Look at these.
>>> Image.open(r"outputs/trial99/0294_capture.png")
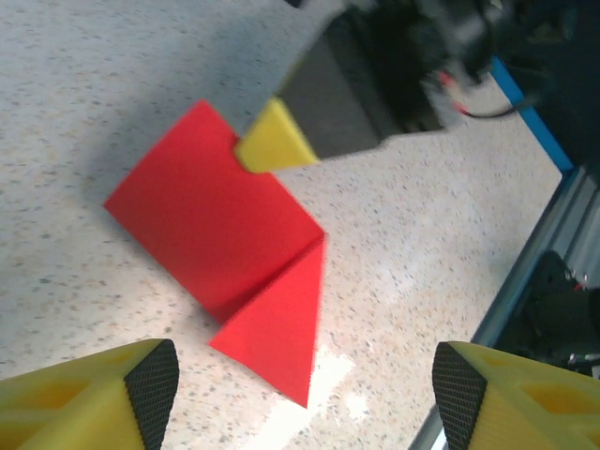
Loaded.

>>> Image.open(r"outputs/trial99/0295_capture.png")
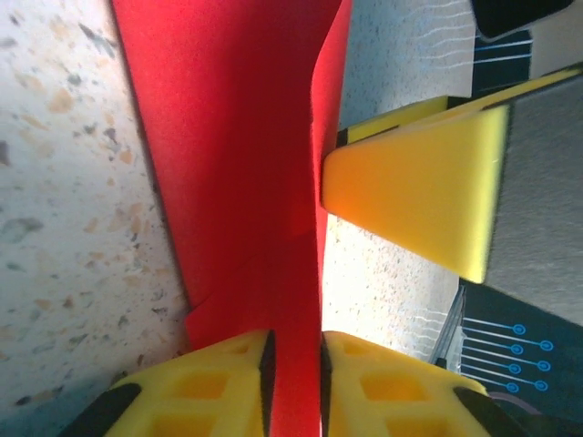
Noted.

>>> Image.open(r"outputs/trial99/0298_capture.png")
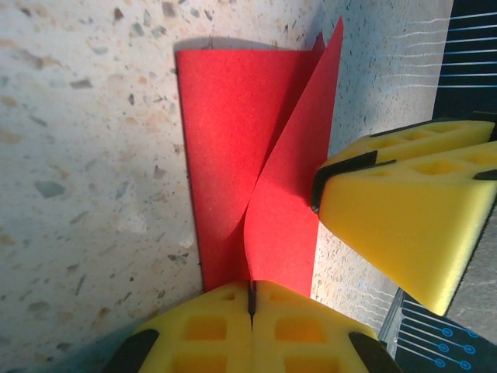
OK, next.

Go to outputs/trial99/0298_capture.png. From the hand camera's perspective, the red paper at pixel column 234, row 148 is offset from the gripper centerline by 4.5 centimetres up.
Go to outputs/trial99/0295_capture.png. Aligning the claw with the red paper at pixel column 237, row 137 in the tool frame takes 1.4 centimetres to the left and 5.2 centimetres up.
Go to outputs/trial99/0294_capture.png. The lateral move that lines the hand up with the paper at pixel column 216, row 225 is 4.8 centimetres to the left.
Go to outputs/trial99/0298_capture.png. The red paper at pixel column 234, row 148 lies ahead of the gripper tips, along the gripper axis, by 1.0 centimetres.
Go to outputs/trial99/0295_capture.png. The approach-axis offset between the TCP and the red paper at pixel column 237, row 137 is 1.3 centimetres.
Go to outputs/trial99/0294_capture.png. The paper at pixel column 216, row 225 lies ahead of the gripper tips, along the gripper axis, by 10.6 centimetres.
